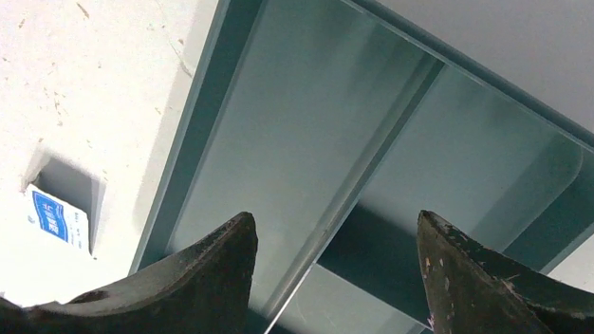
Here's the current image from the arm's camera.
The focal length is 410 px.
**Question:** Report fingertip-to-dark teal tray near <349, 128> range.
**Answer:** 47 millimeters

